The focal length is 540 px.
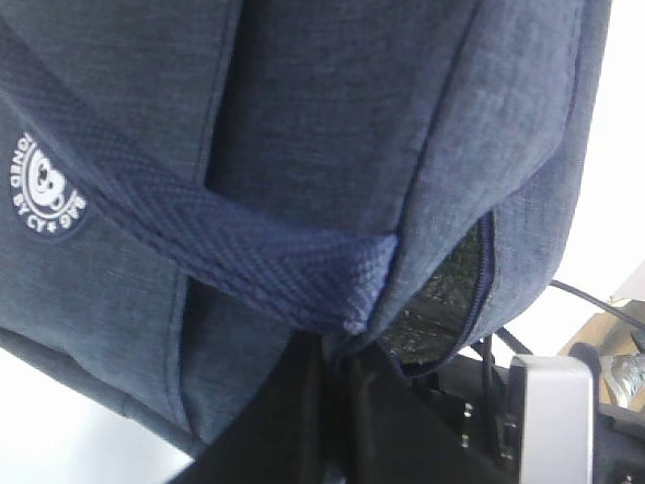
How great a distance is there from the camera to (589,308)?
50.0cm

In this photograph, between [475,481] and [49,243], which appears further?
[49,243]

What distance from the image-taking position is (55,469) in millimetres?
262

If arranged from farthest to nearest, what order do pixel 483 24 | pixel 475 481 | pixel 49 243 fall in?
pixel 49 243, pixel 483 24, pixel 475 481

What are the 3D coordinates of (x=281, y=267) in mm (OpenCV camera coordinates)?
(-8, 5, 104)

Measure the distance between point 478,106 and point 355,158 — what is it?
0.025 m

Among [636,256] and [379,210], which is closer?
[379,210]

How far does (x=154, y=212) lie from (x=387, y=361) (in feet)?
0.187

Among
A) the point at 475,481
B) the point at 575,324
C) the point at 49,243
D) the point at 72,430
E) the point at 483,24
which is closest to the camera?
the point at 475,481

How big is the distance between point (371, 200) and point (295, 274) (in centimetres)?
2.0

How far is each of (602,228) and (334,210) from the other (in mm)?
467

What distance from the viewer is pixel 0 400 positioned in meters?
0.245

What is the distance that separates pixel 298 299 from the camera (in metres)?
0.102

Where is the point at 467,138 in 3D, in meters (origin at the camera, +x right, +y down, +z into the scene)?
(0.027, -0.019, 0.099)

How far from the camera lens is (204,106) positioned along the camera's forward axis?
0.388ft

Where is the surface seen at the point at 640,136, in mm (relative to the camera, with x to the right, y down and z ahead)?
(305, -102, 518)

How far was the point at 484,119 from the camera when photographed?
0.100 metres

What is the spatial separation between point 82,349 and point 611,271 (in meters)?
0.503

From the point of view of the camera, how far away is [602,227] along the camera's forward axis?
0.499 m

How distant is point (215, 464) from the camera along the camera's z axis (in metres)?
0.069

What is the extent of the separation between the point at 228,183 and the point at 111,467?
0.717 feet

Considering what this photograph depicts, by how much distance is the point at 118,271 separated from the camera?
0.133 meters

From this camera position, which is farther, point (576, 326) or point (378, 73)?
point (576, 326)
